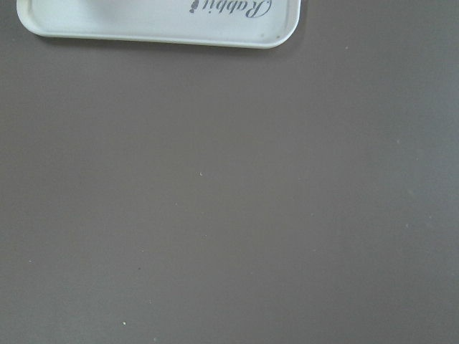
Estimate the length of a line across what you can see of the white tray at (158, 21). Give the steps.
True span ≈ 30.2 cm
Edge pixels: (23, 24), (297, 24)
Apparent span = 297 - 23 = 274 px
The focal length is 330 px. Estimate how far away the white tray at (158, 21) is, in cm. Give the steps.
Distance from the camera = focal length × true span / apparent span = 330 × 30.2 / 274 = 36.4 cm
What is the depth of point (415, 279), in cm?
34.5
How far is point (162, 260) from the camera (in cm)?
36.0
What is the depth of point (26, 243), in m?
0.369
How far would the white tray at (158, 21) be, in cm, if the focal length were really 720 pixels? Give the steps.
Distance from the camera = focal length × true span / apparent span = 720 × 30.2 / 274 = 79.4 cm
